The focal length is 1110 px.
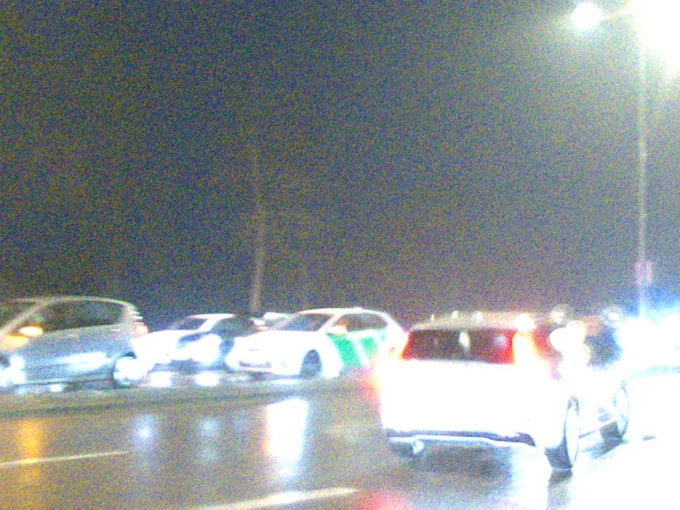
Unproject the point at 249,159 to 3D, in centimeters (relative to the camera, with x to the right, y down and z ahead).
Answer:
(-329, -329, 4086)

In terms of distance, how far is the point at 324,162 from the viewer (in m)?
53.0

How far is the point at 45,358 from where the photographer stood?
18420 millimetres

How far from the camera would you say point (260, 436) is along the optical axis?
12.9 meters

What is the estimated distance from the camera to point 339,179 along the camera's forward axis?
52884 millimetres

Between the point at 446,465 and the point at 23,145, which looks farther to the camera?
the point at 23,145

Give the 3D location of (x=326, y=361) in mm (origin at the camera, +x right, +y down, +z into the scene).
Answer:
(-283, 2065, 22598)

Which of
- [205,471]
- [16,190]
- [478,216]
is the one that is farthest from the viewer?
[478,216]

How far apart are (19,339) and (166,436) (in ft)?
20.9

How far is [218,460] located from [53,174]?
75.2ft

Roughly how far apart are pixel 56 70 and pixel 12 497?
2595cm

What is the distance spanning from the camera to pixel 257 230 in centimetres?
3913

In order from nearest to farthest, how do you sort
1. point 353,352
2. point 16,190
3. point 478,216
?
point 353,352 → point 16,190 → point 478,216

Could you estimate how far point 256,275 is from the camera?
4077 centimetres

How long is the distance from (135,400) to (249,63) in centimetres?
2607

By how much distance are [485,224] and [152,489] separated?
50.4m

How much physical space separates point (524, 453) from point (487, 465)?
37.9 inches

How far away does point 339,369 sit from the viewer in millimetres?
23037

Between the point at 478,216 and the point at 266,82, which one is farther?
the point at 478,216

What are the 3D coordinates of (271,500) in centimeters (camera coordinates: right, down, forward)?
(-54, 184, 870)

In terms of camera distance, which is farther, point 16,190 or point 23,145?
point 16,190

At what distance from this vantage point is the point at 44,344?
720 inches

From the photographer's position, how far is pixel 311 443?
480 inches
